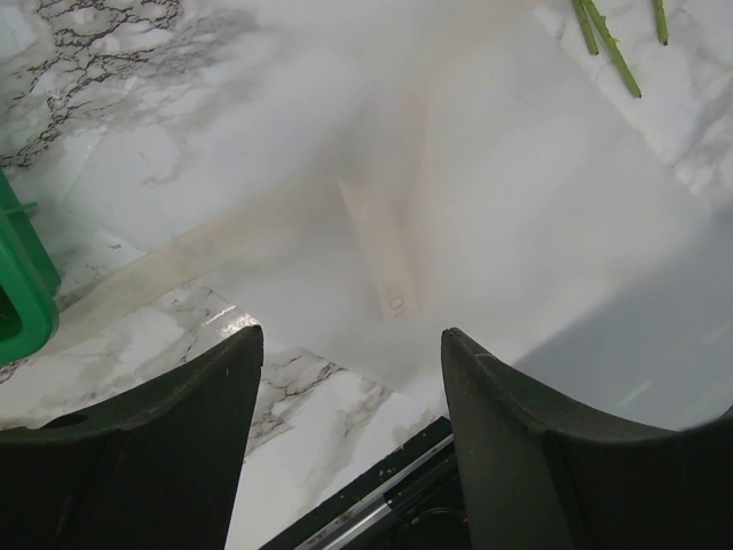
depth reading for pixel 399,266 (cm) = 30.4
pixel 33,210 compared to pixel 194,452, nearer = pixel 194,452
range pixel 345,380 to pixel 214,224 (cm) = 14.0
